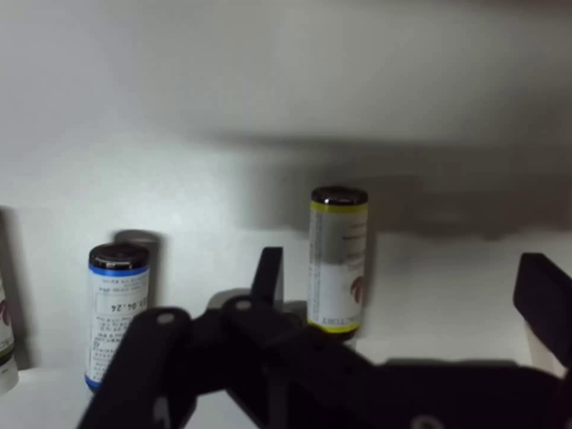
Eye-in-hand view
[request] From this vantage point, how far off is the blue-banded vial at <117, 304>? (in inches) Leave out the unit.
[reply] 7.4
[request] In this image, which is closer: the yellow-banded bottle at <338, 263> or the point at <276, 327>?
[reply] point at <276, 327>
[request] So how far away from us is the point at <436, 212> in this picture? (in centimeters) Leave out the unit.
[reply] 19.0
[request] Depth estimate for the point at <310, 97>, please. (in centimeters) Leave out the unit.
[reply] 18.1
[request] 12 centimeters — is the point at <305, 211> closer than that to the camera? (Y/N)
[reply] N.
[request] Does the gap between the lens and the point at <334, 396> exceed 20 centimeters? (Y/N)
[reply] N.
